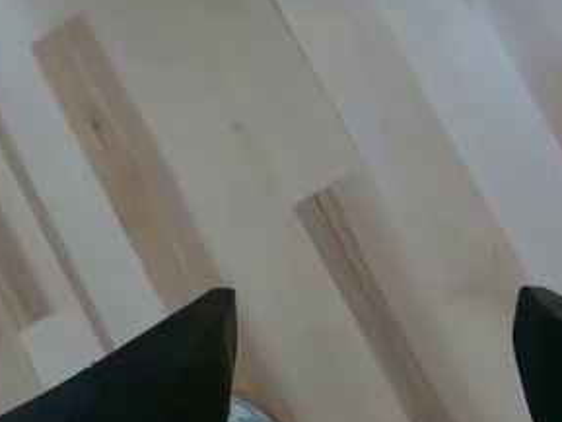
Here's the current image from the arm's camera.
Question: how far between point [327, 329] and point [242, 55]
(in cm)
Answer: Just about 15.1 cm.

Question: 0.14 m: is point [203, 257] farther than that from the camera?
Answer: yes

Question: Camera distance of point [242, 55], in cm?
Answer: It's roughly 33.5 cm from the lens.

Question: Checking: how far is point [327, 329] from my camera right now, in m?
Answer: About 0.329 m.

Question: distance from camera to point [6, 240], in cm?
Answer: 37.0 cm.

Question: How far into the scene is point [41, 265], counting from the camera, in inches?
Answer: It's roughly 14.4 in from the lens.

